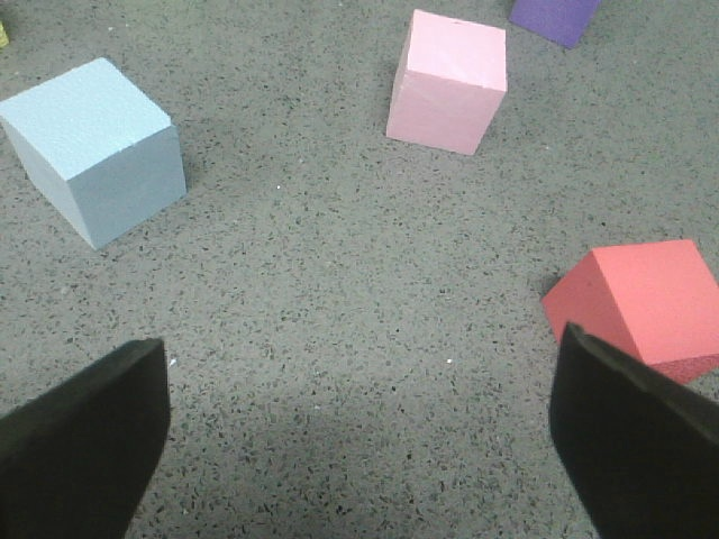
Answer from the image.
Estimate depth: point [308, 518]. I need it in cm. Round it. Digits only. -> 25
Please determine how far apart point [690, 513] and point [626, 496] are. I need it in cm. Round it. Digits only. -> 1
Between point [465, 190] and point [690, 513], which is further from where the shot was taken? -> point [465, 190]
